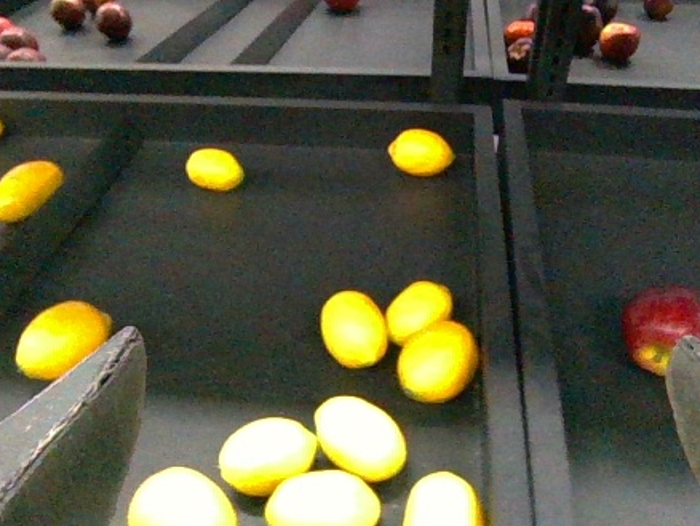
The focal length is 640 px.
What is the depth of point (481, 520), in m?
0.435
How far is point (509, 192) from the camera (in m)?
0.718
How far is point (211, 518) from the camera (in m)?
0.435
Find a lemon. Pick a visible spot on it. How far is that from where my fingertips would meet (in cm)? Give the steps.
Where the fingertips would meet: at (403, 355), depth: about 10.0 cm
Lemon: at (361, 440), depth: about 49.0 cm
Ahead = object depth - fingertip depth = 49.0 - 10.0 = 39.0 cm
Right of the fingertips: about -0.2 cm
Down from the fingertips: about 15.4 cm
Distance = sqrt(ahead^2 + right^2 + down^2) = sqrt(39.0^2 + (-0.2)^2 + 15.4^2) = 41.9 cm
